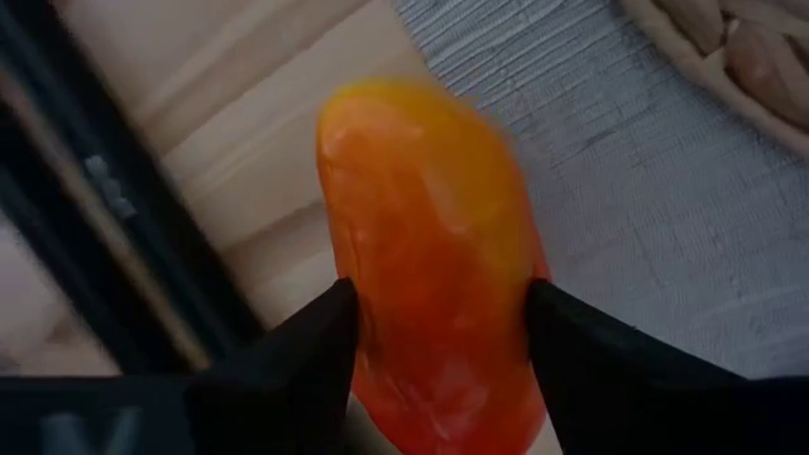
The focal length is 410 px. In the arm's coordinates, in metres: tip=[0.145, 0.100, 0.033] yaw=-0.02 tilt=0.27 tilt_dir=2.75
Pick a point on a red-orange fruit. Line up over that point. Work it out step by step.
Red-orange fruit: pixel (436, 253)
Where the gripper would land: (445, 302)
Gap right in the image: about 0.001 m
Gap up in the image: about 0.017 m
Image right, in the arm's axes = (cos(yaw), sin(yaw)) = (cos(-0.02), sin(-0.02)) = (1.000, -0.020)
Image up, in the arm's axes = (-sin(yaw), cos(yaw)) = (0.020, 1.000)
Move = gap right * image right + gap up * image up = 0.001 * (1.000, -0.020) + 0.017 * (0.020, 1.000) = (0.001, 0.017) m
Goal = tip + move = (0.145, 0.100) + (0.001, 0.017) = (0.146, 0.117) m
Distance to move = sqrt(0.001^2 + 0.017^2) = 0.017 m
Lined up already (within 0.02 m)? 0.017 < 0.02, so yes
